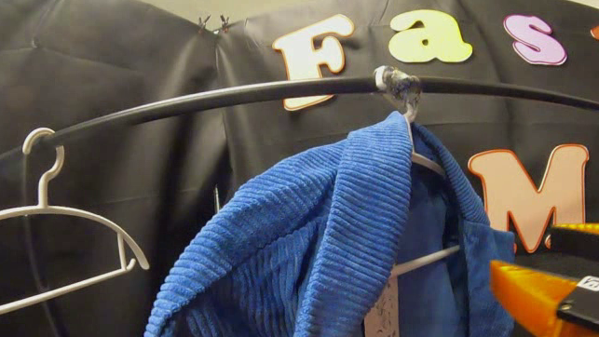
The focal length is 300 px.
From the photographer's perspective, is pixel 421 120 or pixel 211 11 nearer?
pixel 421 120

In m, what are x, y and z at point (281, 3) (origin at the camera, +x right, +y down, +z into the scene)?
(-0.066, -0.672, 0.903)

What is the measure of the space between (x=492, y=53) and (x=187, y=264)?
2.737 feet

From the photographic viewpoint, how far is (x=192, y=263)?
0.380 feet

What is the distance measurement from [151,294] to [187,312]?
1.900 feet

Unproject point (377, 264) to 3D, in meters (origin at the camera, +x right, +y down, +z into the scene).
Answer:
(0.034, 0.046, 0.118)

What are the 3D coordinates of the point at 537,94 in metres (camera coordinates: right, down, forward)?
(0.253, -0.107, 0.238)

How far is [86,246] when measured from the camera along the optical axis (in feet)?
1.49

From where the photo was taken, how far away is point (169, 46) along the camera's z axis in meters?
0.76

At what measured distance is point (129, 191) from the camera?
0.58 m

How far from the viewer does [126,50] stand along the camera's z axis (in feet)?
2.04

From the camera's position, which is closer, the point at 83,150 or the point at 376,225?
the point at 376,225

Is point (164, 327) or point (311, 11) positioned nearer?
point (164, 327)

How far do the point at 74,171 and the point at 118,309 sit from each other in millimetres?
332

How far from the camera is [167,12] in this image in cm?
77.3

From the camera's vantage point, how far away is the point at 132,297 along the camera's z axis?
508 millimetres

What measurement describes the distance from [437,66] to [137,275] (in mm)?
890

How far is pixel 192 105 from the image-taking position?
22.2 centimetres

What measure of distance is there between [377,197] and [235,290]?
0.08 meters

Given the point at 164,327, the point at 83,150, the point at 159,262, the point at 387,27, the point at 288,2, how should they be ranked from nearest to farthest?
1. the point at 164,327
2. the point at 83,150
3. the point at 159,262
4. the point at 387,27
5. the point at 288,2

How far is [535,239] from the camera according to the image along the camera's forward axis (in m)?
0.50

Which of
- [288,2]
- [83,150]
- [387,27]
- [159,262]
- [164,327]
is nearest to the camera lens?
[164,327]

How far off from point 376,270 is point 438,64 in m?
0.71
